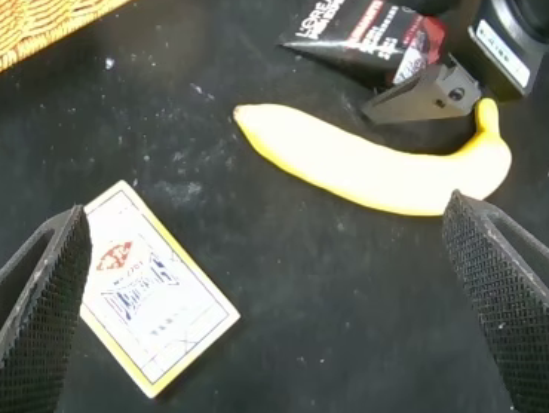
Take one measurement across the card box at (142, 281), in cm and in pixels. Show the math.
Actual size ≈ 5.9 cm
Endpoints: (90, 327), (181, 249)
Apparent size = √((181 - 90)² + (327 - 249)²) = 120 px
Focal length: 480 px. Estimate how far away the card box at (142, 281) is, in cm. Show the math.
Distance = focal length × actual size / apparent size = 480 × 5.9 / 120 = 23.6 cm
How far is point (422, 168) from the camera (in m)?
0.28
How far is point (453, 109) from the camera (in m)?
0.25
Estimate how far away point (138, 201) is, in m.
0.25
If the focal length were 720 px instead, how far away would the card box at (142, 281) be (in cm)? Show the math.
Distance = focal length × actual size / apparent size = 720 × 5.9 / 120 = 35.4 cm
